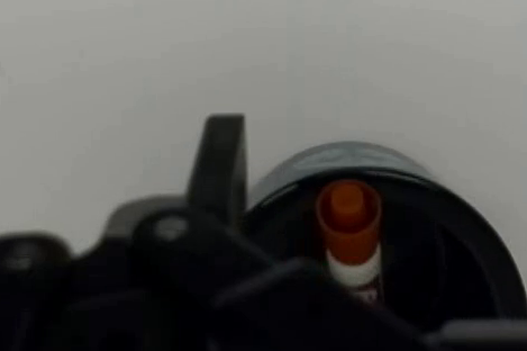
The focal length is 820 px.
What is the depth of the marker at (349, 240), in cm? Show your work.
Physical size ≈ 1.6 cm
Endpoints: (324, 240), (379, 240)
Size in pixels = 379 − 324 = 55 px
Distance = focal length × physical size ÷ size in pixels = 820 × 1.6 ÷ 55 = 23.9 cm
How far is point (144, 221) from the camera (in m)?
0.12
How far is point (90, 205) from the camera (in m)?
0.35
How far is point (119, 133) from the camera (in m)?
0.35
